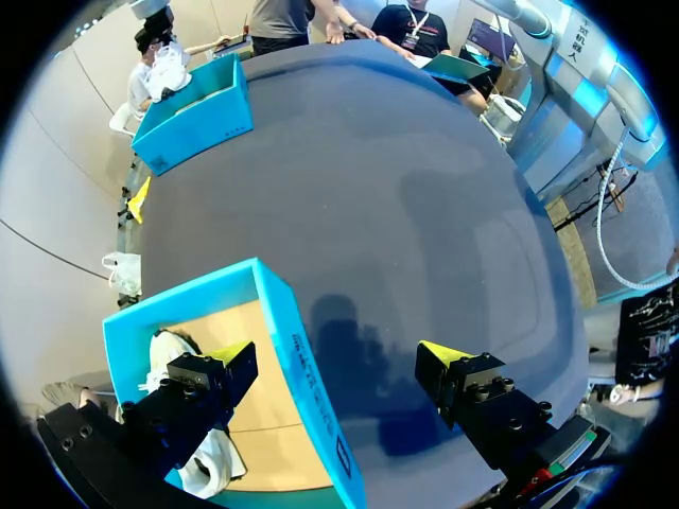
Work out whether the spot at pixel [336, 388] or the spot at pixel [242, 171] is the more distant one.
The spot at pixel [242, 171]
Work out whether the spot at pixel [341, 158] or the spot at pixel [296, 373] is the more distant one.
The spot at pixel [341, 158]
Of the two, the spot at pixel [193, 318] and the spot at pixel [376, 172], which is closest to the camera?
The spot at pixel [193, 318]
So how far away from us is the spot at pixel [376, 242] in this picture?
36.6 cm
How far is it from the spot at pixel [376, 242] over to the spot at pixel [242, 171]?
31.6 cm
